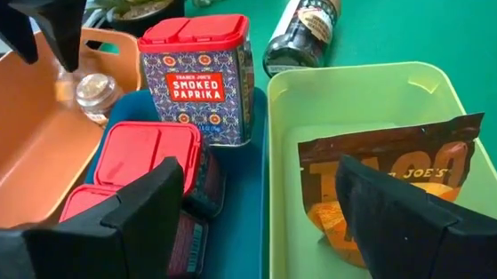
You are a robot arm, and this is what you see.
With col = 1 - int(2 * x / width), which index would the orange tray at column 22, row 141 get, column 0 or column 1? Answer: Column 1
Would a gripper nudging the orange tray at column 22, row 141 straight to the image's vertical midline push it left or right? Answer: Right
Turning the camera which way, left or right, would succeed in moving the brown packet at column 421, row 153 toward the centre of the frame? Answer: Right
